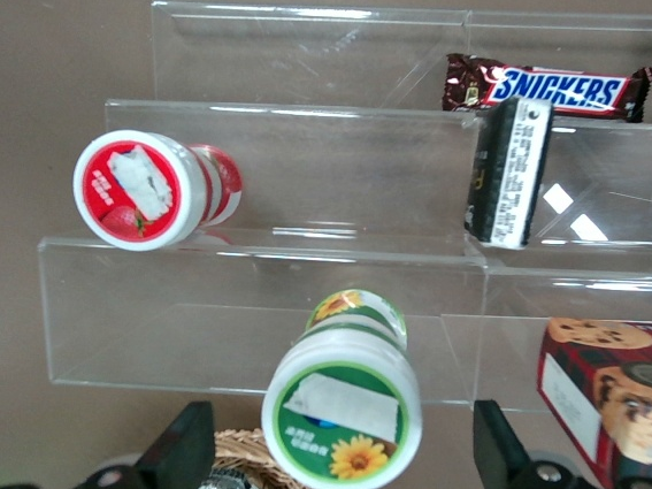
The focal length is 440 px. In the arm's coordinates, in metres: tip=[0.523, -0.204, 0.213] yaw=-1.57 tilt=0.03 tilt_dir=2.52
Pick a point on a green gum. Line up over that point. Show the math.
Green gum: pixel (343, 409)
Going straight down, the gripper lands at: (345, 406)
Offset right in the picture: about 0.000 m
Offset up in the picture: about 0.002 m
Picture right, in the arm's axes = (cos(yaw), sin(yaw)) = (cos(-1.57), sin(-1.57)) = (0.001, -1.000)
Picture up, in the arm's axes = (-sin(yaw), cos(yaw)) = (1.000, 0.001)
Move = offset right * picture right + offset up * picture up = 0.000 * (0.001, -1.000) + 0.002 * (1.000, 0.001) = (0.002, 0.000) m
Goal = tip + move = (0.523, -0.204) + (0.002, 0.000) = (0.525, -0.204) m
Distance to move = sqrt(0.002^2 + 0.000^2) = 0.002 m
Already lined up (within 0.02 m)? 0.002 < 0.02, so yes
